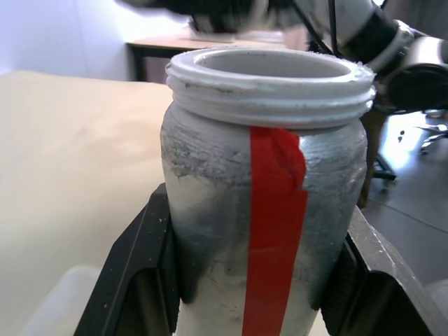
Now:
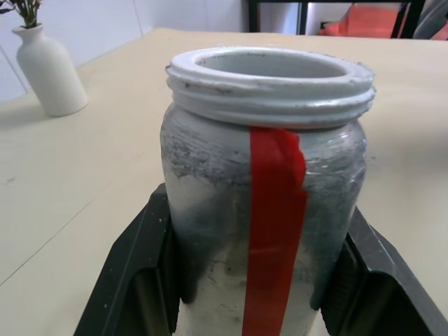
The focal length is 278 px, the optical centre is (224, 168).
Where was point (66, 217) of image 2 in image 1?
out of view
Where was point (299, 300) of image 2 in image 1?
on the gripper
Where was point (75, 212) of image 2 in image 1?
out of view
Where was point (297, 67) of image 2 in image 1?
on the gripper
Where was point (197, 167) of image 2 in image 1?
moved
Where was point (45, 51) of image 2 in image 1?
out of view
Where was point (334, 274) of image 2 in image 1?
on the gripper
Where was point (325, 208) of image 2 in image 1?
on the gripper
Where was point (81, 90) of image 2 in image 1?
out of view
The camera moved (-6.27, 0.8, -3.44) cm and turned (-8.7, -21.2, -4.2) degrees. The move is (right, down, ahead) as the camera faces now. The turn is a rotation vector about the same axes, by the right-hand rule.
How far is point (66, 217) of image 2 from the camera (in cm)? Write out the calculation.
Match in image 1: out of view, so can't triangulate
Depth by eye ~ 29.3 cm
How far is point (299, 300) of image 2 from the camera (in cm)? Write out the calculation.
Match in image 1: it moves with the camera, so can't triangulate
Depth by eye ~ 6.5 cm
